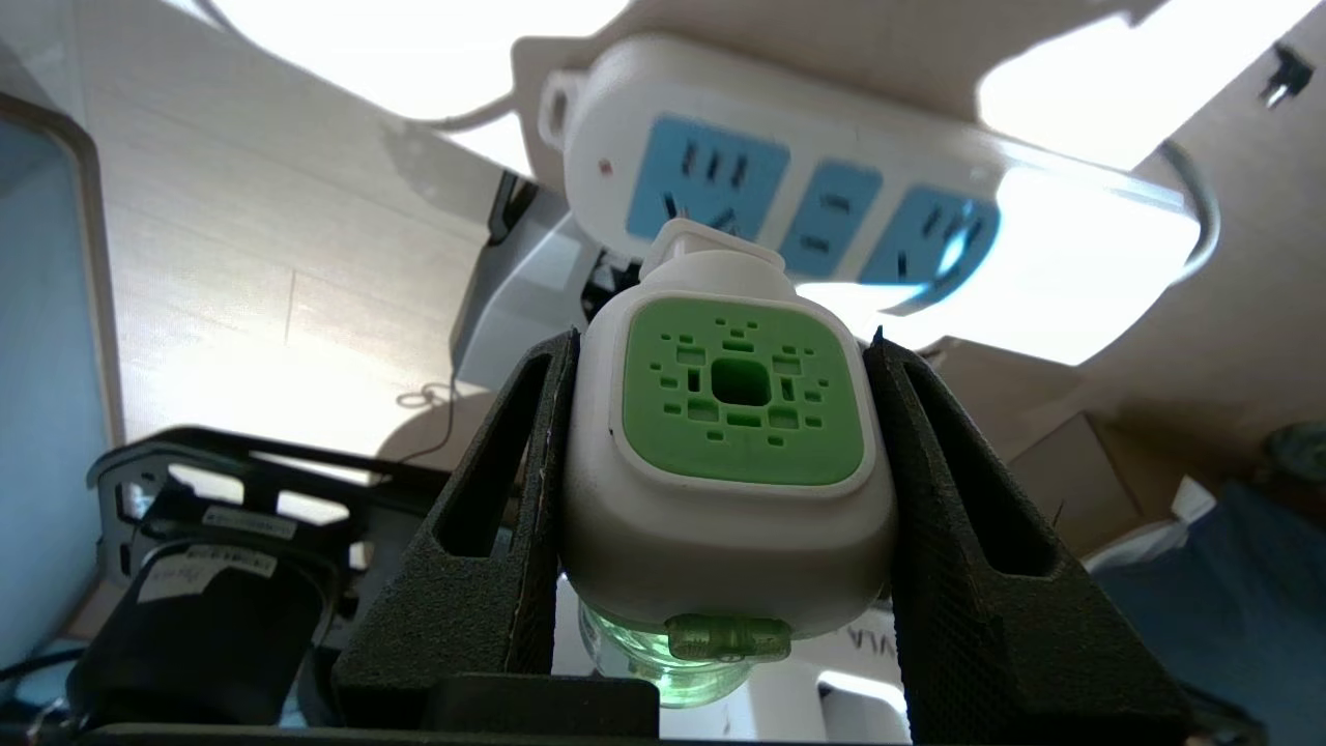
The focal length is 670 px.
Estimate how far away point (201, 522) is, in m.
0.344
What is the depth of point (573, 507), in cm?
10.0
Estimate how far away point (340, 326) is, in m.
1.263
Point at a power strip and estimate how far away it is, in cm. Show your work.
Location: (982, 234)
Edge pixels: (540, 117), (1153, 302)
Span in the image = √((1153 - 540)² + (302 - 117)²) = 640 px
Actual span ≈ 20.1 cm
Depth = focal length × actual span / span in the image = 670 × 20.1 / 640 = 21.0 cm
